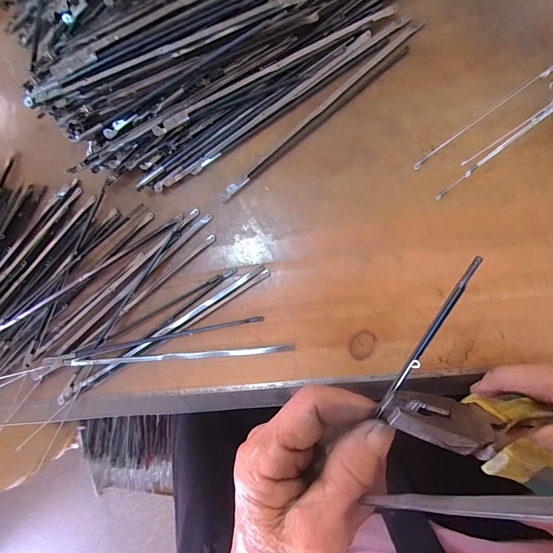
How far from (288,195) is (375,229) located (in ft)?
0.223

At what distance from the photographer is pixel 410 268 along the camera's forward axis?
0.213 meters

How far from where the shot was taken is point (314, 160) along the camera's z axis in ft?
0.749

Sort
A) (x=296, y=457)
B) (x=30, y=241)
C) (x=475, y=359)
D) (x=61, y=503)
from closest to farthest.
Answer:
(x=296, y=457)
(x=475, y=359)
(x=30, y=241)
(x=61, y=503)

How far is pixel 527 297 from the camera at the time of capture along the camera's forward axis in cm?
20.0

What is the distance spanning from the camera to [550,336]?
0.197 metres

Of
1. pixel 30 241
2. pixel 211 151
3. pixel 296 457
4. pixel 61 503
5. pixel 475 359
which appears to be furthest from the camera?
pixel 61 503

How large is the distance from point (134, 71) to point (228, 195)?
0.103 m

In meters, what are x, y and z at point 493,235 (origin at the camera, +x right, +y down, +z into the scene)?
(0.144, -0.028, 0.204)

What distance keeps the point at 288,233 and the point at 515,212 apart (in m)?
0.152

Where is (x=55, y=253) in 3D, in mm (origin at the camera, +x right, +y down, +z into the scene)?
(-185, -20, 257)

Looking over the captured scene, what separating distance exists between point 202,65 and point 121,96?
6.1 cm

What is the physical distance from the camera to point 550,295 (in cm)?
19.8

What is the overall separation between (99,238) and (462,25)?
1.027ft

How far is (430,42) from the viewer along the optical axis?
0.712 feet

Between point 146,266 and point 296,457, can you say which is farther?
point 146,266

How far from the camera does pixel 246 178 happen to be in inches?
9.16

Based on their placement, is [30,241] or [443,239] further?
[30,241]

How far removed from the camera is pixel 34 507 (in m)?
0.964

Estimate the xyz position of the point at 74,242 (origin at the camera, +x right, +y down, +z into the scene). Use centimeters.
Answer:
(-16.6, -2.8, 25.3)

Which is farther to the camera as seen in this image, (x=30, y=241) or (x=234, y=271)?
(x=30, y=241)

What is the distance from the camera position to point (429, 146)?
8.44 inches

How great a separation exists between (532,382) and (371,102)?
0.201 m
